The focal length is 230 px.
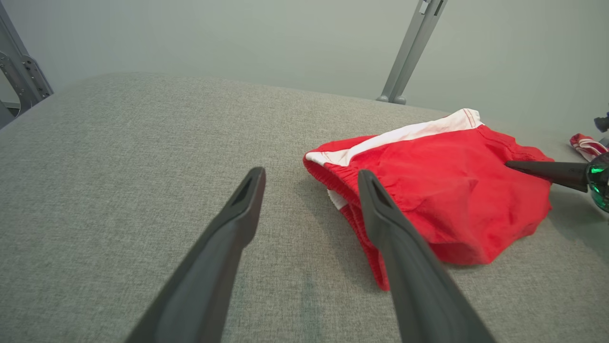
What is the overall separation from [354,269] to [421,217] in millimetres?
63

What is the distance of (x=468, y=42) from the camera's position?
63.8 cm

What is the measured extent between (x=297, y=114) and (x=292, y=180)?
11.9cm

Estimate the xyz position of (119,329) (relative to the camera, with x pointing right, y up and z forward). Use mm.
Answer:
(-107, -97, 125)

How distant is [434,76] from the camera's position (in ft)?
2.303

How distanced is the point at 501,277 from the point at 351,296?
0.446 feet

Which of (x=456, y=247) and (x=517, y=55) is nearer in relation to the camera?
(x=456, y=247)

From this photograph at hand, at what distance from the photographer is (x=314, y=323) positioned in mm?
146

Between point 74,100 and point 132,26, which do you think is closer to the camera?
point 74,100

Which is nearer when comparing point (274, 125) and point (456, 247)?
point (456, 247)

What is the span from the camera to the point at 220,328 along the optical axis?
65mm

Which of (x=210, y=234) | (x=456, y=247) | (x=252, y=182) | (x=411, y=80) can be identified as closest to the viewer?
(x=210, y=234)

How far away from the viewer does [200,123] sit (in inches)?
10.33

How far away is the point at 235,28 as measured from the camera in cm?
57.9

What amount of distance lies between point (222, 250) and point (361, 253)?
140 mm

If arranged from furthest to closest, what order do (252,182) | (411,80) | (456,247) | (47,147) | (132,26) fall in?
(411,80), (132,26), (47,147), (456,247), (252,182)

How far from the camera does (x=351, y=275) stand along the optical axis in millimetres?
170

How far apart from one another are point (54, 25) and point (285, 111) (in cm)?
67.3

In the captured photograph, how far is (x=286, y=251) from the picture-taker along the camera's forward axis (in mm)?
174

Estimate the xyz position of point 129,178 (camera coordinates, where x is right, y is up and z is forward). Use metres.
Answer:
(-0.152, -0.015, 0.196)

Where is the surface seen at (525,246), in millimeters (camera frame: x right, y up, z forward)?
(212, -82, 211)

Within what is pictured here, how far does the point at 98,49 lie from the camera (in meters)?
0.571
